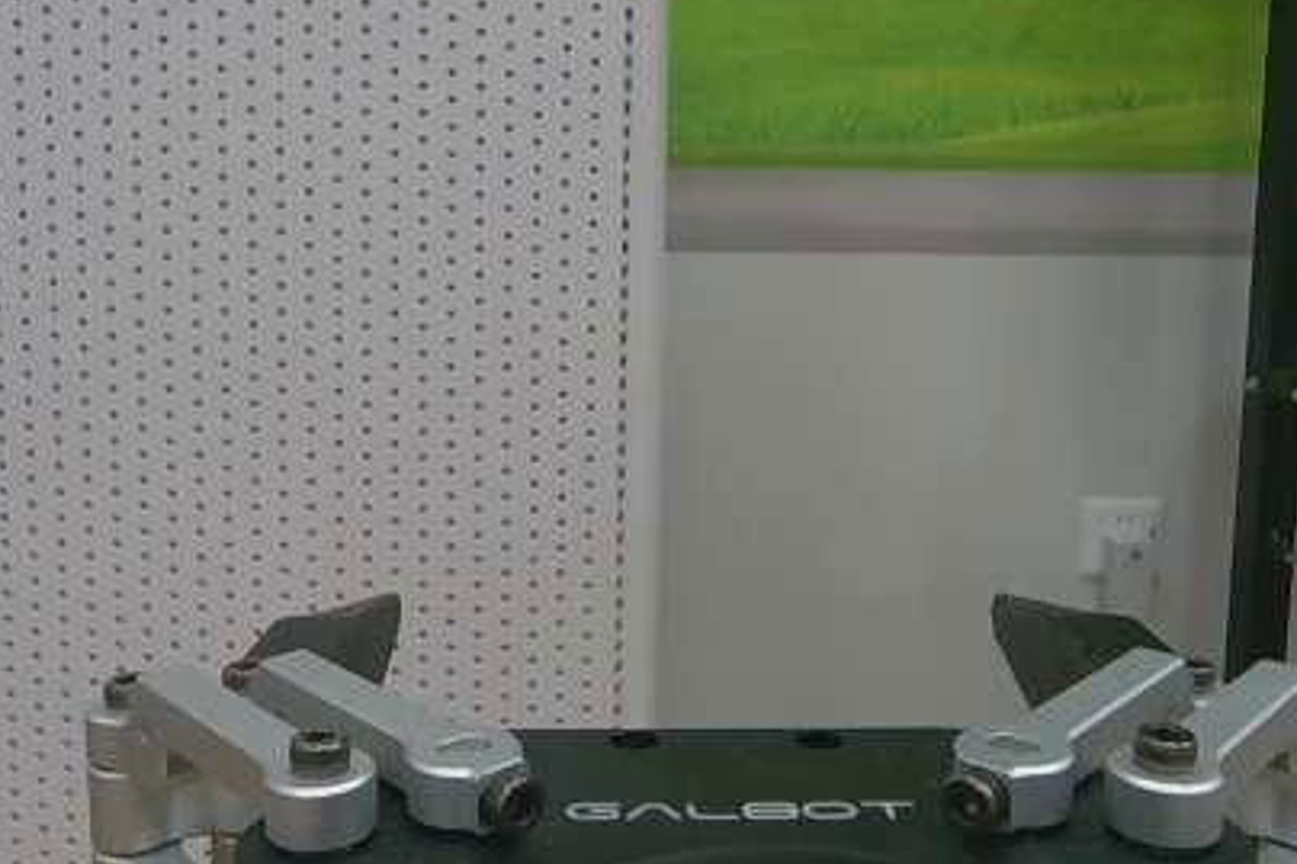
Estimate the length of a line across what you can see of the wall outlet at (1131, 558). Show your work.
True span ~ 7.9 cm
Opposite edges: (1080, 558), (1160, 558)
Apparent span = 1160 - 1080 = 80 px
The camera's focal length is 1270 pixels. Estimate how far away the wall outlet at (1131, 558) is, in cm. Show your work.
Depth = focal length * true span / apparent span = 1270 * 7.9 / 80 = 125.4 cm
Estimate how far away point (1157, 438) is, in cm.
132.3
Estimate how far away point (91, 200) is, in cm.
75.1
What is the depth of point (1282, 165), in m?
1.160
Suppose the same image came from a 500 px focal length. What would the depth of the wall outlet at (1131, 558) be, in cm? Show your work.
Depth = focal length * true span / apparent span = 500 * 7.9 / 80 = 49.4 cm
